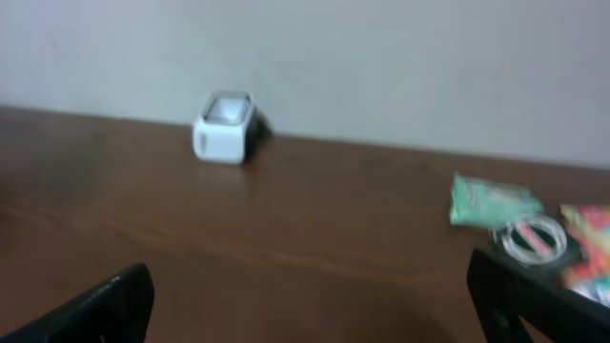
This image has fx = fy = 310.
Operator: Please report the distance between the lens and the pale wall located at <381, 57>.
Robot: 547 mm
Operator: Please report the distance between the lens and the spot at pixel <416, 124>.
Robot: 590 mm
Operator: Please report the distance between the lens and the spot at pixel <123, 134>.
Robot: 633 mm
